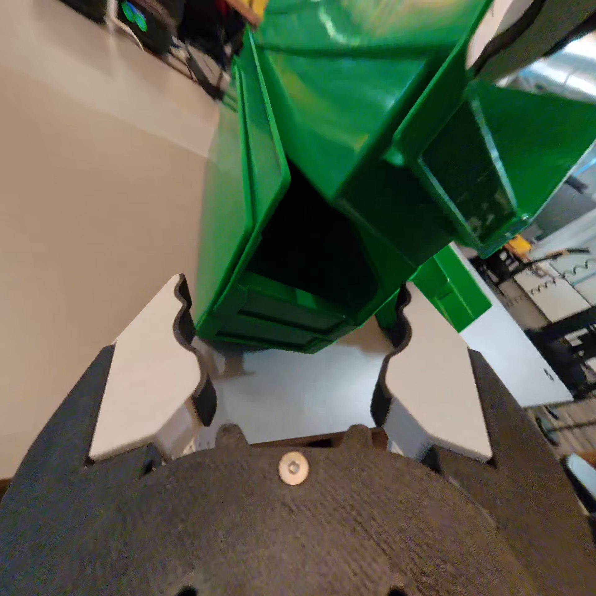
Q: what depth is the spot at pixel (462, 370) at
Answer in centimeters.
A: That's 7.6 cm.
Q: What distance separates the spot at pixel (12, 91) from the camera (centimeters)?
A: The depth is 21.5 cm.
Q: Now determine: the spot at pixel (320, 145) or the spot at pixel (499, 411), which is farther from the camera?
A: The spot at pixel (320, 145).
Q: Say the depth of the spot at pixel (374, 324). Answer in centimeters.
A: Maybe 32.6 cm.
